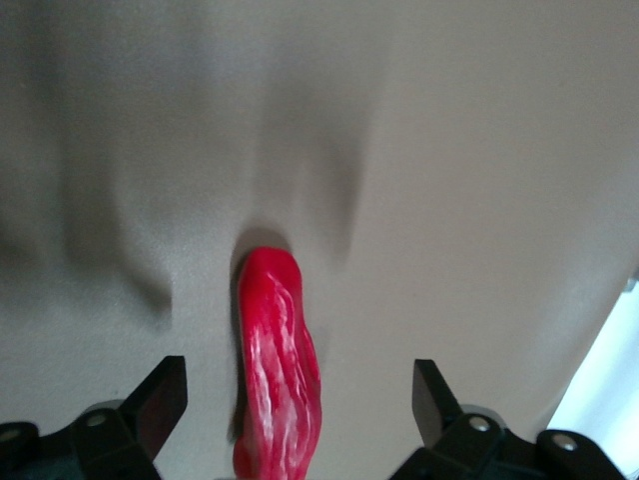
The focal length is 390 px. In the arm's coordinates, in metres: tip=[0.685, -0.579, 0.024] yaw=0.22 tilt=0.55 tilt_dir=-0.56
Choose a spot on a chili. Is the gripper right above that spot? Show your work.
Chili: pixel (280, 371)
Spot straight below the gripper: (298, 390)
Offset right in the image ≈ -0.006 m
Offset up in the image ≈ 0.013 m
Image right, in the arm's axes = (cos(yaw), sin(yaw)) = (cos(0.22), sin(0.22)) = (0.976, 0.218)
Image up, in the arm's axes = (-sin(yaw), cos(yaw)) = (-0.218, 0.976)
Move = offset right * image right + offset up * image up = -0.006 * (0.976, 0.218) + 0.013 * (-0.218, 0.976) = (-0.009, 0.011) m
Goal = tip + move = (0.685, -0.579) + (-0.009, 0.011) = (0.676, -0.568) m
Length of the move = sqrt((-0.009)^2 + 0.011^2) = 0.014 m
Lined up (within 0.02 m)? 0.014 < 0.02, so yes
